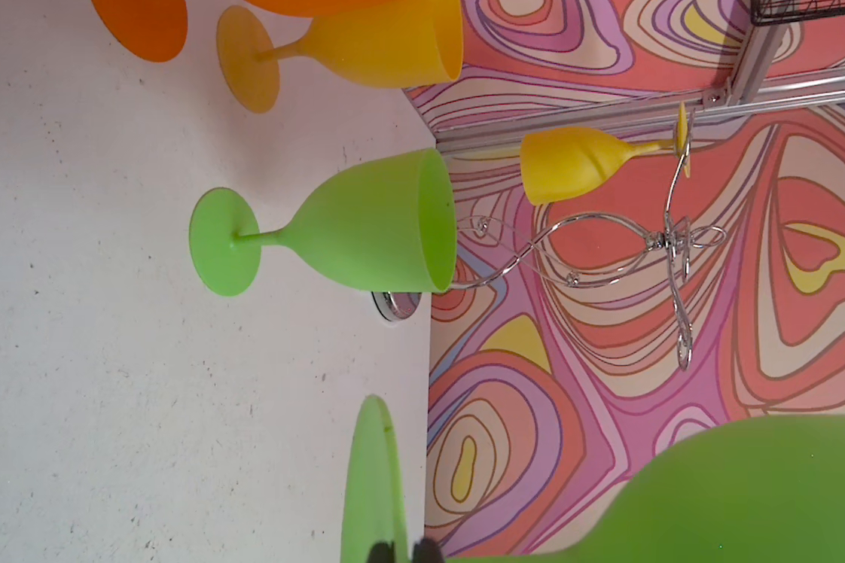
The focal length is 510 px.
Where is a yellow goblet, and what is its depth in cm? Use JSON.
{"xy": [394, 44], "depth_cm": 32.8}
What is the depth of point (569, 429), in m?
0.749
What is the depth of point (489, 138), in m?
0.876
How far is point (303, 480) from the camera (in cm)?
46.5
